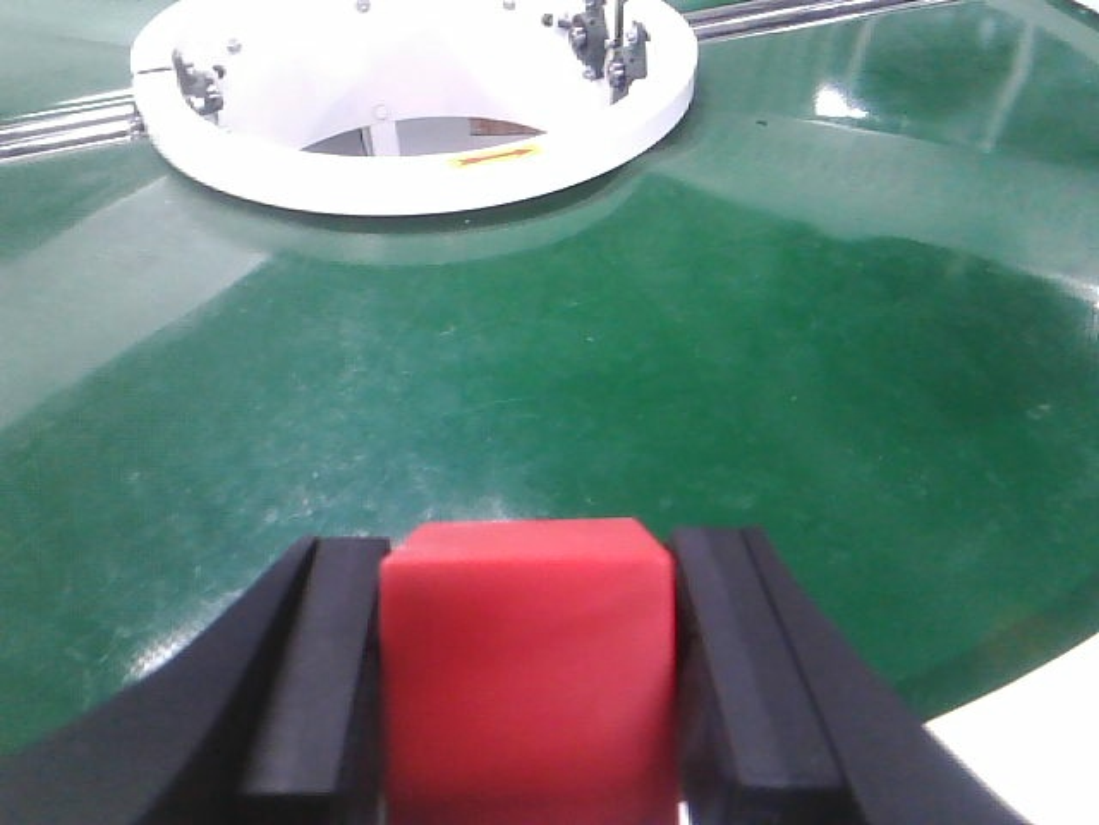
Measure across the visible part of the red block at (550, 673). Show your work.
True size ≈ 3.4 cm
Endpoints: (383, 677), (671, 671)
Size in pixels = sqrt((671 - 383)^2 + (677 - 671)^2) = 288 px
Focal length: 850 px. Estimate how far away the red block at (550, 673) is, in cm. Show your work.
Depth = focal length * true size / size in pixels = 850 * 3.4 / 288 = 10.0 cm
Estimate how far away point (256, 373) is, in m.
0.56
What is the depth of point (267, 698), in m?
0.09
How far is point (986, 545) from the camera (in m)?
0.44
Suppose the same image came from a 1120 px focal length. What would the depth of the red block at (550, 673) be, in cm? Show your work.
Depth = focal length * true size / size in pixels = 1120 * 3.4 / 288 = 13.2 cm
